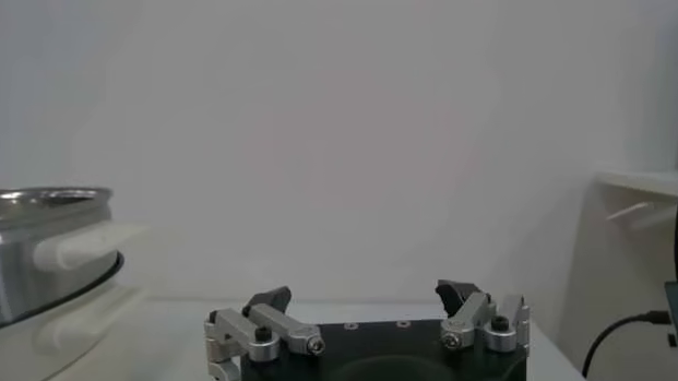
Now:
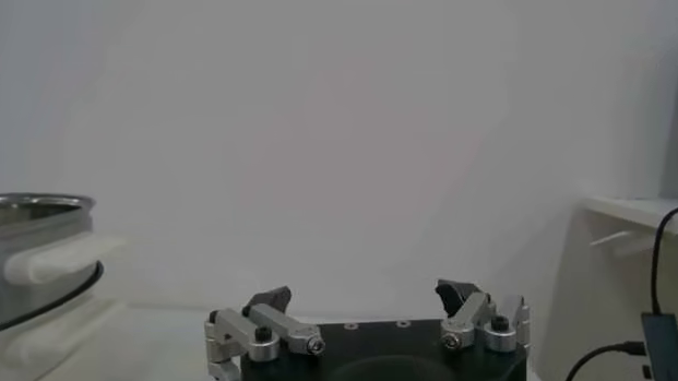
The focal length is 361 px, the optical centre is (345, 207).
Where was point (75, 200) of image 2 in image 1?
[92, 192]
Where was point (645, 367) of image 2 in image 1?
[671, 335]
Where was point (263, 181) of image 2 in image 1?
[274, 169]
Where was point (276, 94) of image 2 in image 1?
[284, 80]
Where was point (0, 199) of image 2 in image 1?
[18, 194]
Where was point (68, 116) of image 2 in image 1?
[77, 112]
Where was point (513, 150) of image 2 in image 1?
[525, 126]
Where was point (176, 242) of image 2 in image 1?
[190, 234]
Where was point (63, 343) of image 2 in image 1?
[93, 328]
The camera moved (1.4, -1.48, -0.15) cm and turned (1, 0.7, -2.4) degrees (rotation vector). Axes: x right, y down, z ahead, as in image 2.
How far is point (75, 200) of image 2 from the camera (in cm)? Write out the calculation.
Same point in image 1: (92, 192)
Lens distortion: small
Without the rotation = (92, 192) rotated by (-1, -0.7, 2.4) degrees = (86, 187)
Parallax in y = 187 - 200 = -13 px
Pixels from centre = 187 - 207 = -20 px
Depth = (focal length × move down - pixels from centre × move ahead) / parallax = (361 × (-1.48) - (-20) × (-0.15)) / (-13) = (-534.28 - 3) / (-13) = -537.28 / (-13) = 41.3 cm
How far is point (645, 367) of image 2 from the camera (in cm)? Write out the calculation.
Same point in image 1: (671, 335)
Lens distortion: small
Without the rotation = (671, 335) rotated by (-1, -0.7, 2.4) degrees = (659, 354)
Parallax in x = 659 - 645 = 14 px
Pixels from centre = 659 - 345 = 314 px
Depth = (focal length × move right - pixels from centre × move ahead) / parallax = (361 × 1.4 - 314 × (-0.15)) / 14 = (505.4 - (-47.1)) / 14 = 552.5 / 14 = 39.5 cm
